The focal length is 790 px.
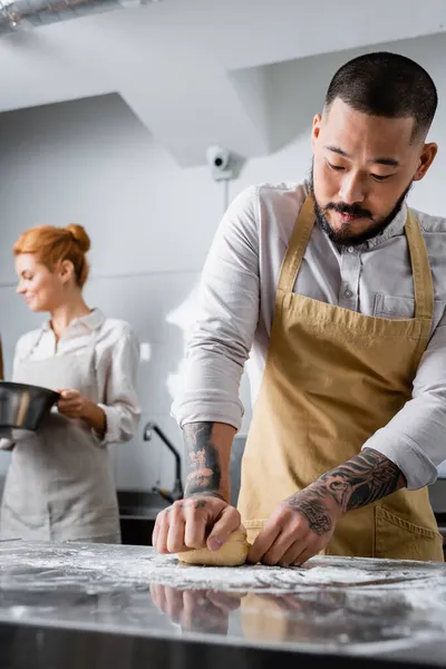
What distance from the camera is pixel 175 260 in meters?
3.27

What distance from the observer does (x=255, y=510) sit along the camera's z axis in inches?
53.4

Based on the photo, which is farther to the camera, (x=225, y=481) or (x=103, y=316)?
(x=103, y=316)

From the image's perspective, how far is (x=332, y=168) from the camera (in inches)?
50.8

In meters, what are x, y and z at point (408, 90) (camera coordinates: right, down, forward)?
(0.30, -0.39, 1.27)

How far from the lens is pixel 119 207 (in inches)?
135

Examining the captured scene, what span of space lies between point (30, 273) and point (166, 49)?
852mm

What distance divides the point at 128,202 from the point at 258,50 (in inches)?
43.3

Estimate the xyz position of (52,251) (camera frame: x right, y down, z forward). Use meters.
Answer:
(-0.57, -0.28, 2.62)

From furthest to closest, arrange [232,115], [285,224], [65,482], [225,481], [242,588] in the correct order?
[232,115]
[65,482]
[285,224]
[225,481]
[242,588]

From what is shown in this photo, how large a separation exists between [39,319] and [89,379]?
1079 millimetres

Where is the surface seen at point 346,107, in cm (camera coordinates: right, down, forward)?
(20, -36, 126)

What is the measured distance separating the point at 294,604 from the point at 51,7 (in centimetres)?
201

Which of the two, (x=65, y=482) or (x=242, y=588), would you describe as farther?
(x=65, y=482)

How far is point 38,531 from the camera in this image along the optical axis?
2.32 meters

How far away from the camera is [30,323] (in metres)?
3.51

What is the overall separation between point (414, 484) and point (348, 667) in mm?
808

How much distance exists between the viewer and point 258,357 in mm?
1499

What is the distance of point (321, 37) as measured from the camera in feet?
7.91

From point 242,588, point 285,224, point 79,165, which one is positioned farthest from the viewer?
point 79,165

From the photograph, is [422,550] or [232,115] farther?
[232,115]

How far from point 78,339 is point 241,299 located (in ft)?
4.16

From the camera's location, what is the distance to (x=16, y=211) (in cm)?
370
